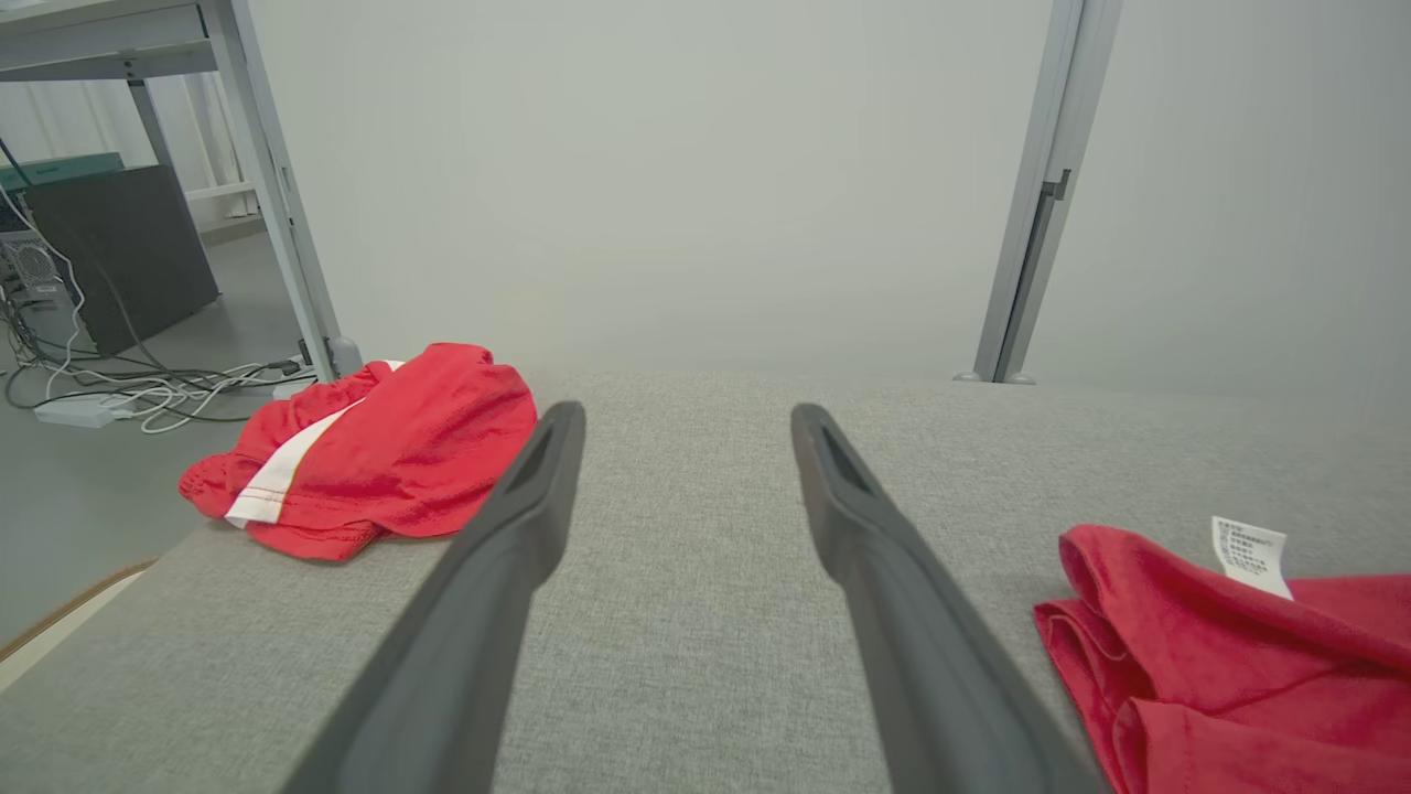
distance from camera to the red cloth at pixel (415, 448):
29.9 centimeters
